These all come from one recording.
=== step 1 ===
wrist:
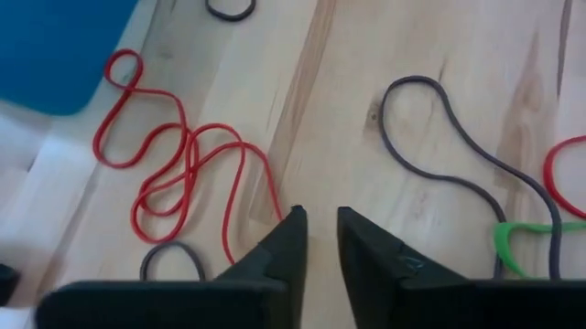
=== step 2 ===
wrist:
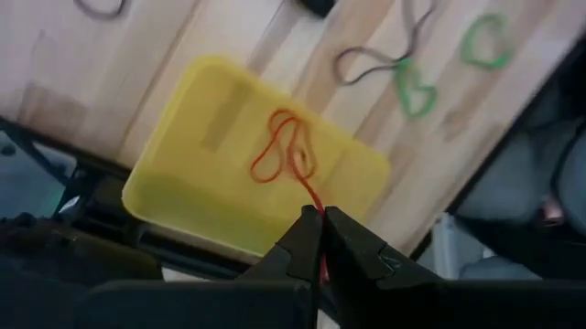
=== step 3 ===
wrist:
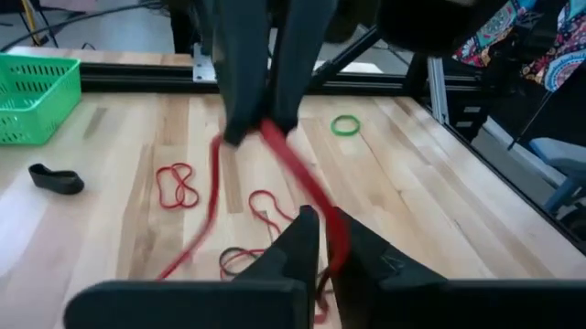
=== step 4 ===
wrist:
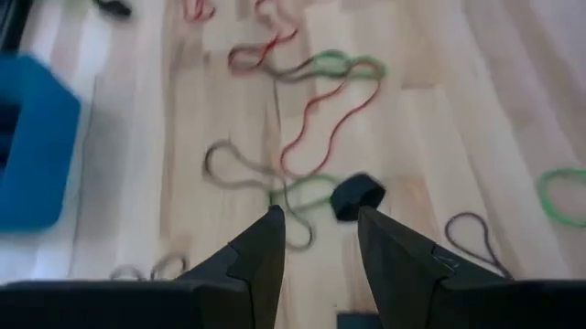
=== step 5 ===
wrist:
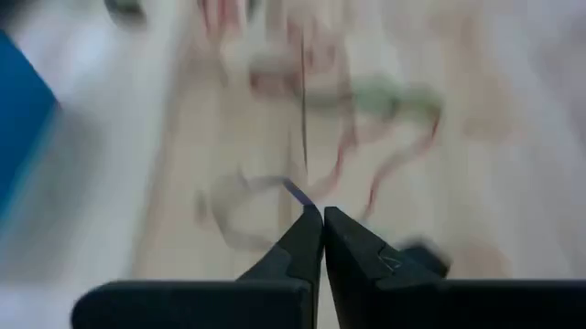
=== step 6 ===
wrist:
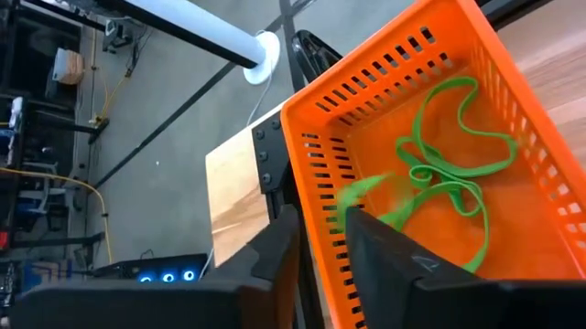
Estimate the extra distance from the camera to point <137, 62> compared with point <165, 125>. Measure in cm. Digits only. 65
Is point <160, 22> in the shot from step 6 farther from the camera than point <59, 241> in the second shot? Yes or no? Yes
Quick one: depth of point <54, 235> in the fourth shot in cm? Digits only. 31
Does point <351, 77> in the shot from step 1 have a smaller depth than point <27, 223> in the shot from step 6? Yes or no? Yes
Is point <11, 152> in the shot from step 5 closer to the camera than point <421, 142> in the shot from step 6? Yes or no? No
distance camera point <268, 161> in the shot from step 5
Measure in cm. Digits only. 25
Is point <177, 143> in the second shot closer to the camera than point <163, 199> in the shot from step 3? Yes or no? Yes
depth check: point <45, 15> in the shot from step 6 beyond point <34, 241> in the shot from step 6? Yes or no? Yes
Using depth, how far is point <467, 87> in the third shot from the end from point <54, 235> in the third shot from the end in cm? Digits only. 45
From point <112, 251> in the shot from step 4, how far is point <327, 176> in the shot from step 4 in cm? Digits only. 22
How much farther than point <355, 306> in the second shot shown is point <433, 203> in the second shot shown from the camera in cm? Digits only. 33
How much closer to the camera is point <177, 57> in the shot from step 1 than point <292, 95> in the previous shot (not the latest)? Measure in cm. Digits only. 10
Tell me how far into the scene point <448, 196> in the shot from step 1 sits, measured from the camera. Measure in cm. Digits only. 14
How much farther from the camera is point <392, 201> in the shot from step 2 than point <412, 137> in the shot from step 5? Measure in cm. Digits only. 12
